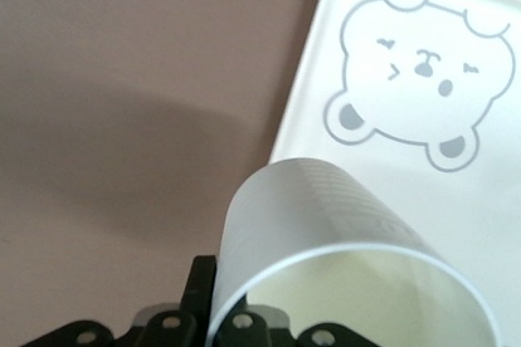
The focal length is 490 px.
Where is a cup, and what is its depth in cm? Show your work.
Position in the image: (313, 248)
Endpoints: (216, 286), (467, 281)
Size in pixels = √((467 − 216)² + (286 − 281)²) = 251 px
True size ≈ 6.9 cm
Distance = focal length × true size / size in pixels = 490 × 6.9 / 251 = 13.5 cm
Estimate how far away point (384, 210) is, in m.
0.169
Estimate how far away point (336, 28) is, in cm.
26.1
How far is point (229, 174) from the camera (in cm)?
27.3
